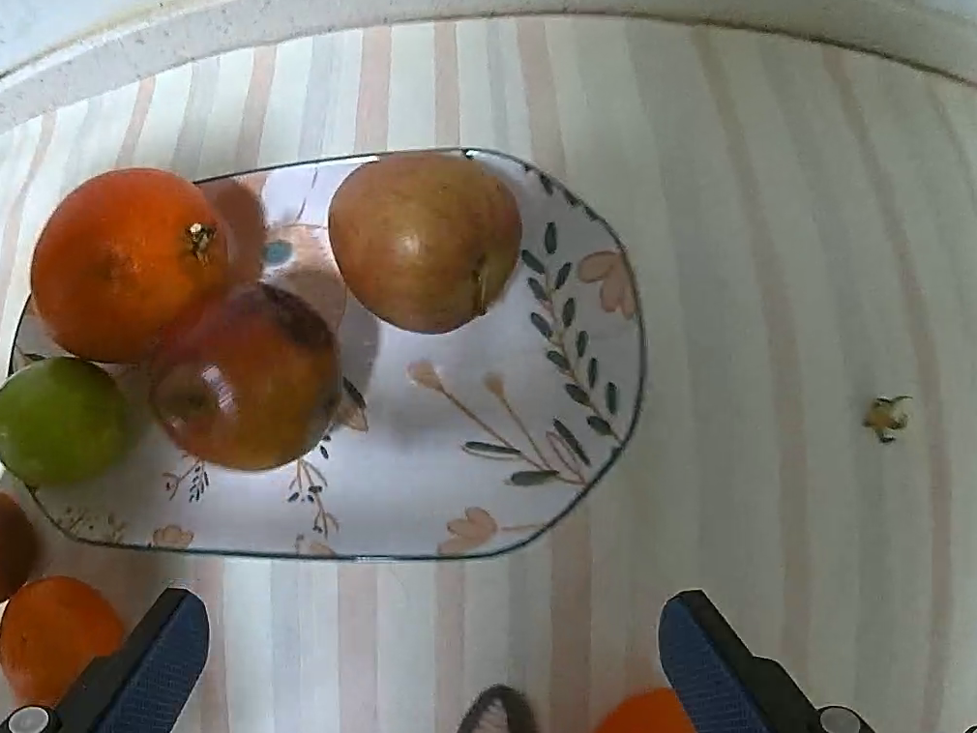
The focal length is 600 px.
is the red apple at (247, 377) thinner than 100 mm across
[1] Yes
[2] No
1
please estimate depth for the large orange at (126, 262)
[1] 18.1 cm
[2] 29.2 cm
1
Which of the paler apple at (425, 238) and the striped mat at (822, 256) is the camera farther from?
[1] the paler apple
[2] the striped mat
2
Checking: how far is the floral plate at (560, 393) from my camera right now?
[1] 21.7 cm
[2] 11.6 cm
1
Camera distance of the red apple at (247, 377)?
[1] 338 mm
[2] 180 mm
2
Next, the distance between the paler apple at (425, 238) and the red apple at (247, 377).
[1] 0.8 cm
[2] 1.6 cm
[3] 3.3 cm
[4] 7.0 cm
4
